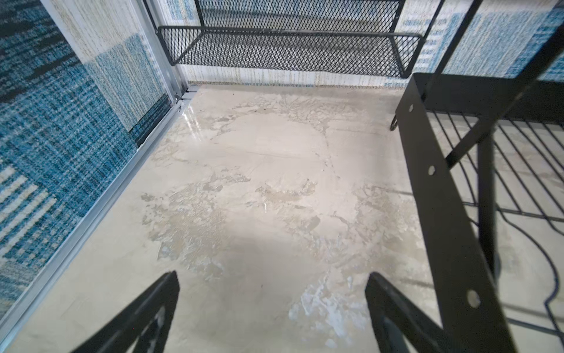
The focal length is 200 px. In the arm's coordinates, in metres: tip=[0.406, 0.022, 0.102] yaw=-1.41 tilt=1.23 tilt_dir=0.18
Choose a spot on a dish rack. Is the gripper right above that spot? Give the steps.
Dish rack: at (490, 190)
Where the gripper would land: (274, 320)
Error right in the picture ~ 0.136 m
Error up in the picture ~ 0.046 m
Picture right, in the arm's axes = (cos(yaw), sin(yaw)) = (cos(-1.41), sin(-1.41)) = (0.160, -0.987)
Picture up, in the arm's axes = (-sin(yaw), cos(yaw)) = (0.987, 0.160)
Move = error right * picture right + error up * picture up = 0.136 * (0.160, -0.987) + 0.046 * (0.987, 0.160) = (0.067, -0.127) m
Goal = tip + move = (0.406, 0.022) + (0.067, -0.127) = (0.473, -0.105) m
Distance to move = sqrt(0.067**2 + (-0.127)**2) = 0.144 m
Lined up (within 0.02 m)? 0.144 >= 0.02, so no
